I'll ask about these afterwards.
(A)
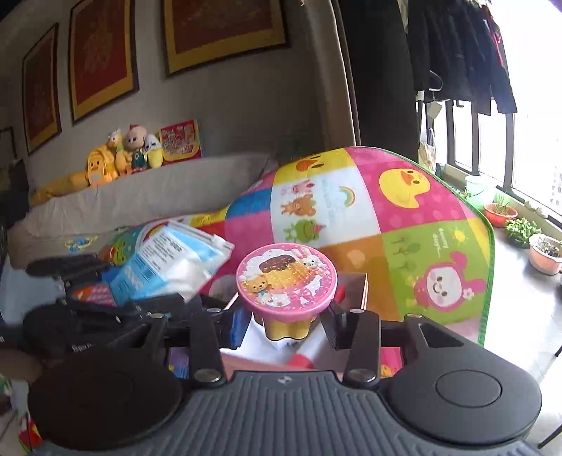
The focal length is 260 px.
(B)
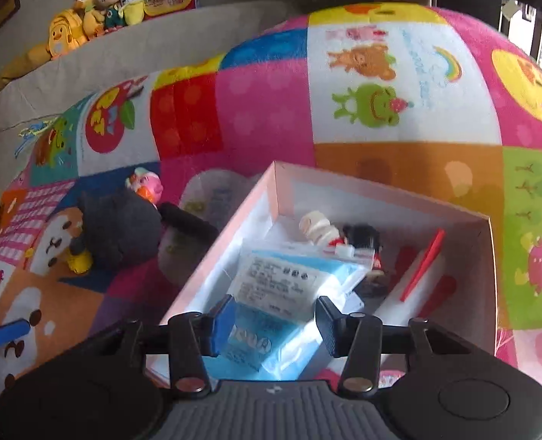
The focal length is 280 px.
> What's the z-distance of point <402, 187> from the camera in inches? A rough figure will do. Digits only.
10
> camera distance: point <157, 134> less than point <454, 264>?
No.
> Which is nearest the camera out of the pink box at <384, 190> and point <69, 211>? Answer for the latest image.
pink box at <384, 190>
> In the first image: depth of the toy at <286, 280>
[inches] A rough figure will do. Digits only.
5
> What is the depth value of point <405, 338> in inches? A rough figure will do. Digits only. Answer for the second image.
3
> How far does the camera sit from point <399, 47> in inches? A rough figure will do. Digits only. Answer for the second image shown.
10
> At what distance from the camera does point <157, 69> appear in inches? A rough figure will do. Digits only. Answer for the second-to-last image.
46
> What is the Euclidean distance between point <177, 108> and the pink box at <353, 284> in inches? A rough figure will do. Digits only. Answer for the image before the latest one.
53
